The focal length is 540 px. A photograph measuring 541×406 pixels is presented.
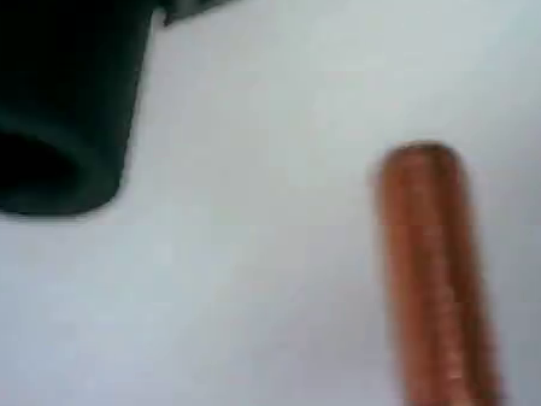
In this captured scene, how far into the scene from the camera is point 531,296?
0.195 m

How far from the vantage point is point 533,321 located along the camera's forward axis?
190 mm

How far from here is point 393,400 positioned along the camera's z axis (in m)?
0.186

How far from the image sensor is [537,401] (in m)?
0.175

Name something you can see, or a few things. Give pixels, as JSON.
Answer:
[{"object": "black sleeve", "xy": [24, 103]}]
